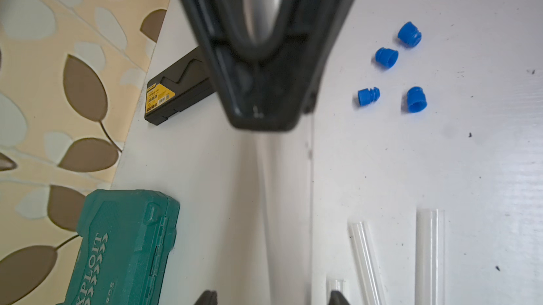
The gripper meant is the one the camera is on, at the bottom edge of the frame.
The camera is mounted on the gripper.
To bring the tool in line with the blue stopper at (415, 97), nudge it right.
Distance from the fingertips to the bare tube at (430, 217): 0.168m.
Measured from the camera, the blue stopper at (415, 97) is 0.209m away.
